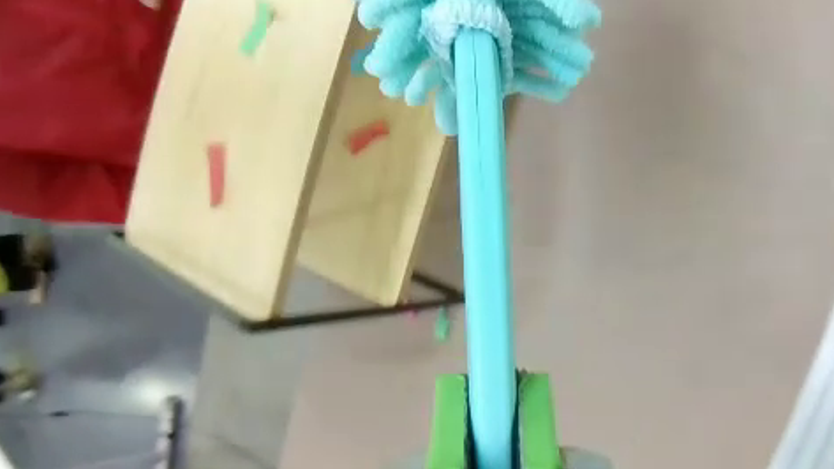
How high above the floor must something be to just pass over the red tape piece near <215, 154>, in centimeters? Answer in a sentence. Measured up from the floor, the highest point of the red tape piece near <215, 154> is at 34 centimetres.
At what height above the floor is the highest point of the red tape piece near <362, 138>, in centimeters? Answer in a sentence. The top of the red tape piece near <362, 138> is 16 centimetres above the floor.
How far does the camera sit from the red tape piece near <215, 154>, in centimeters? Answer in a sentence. The z-distance from the camera to the red tape piece near <215, 154> is 48 centimetres.
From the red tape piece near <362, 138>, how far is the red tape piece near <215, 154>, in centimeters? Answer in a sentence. The red tape piece near <215, 154> lies at a distance from the red tape piece near <362, 138> of about 18 centimetres.
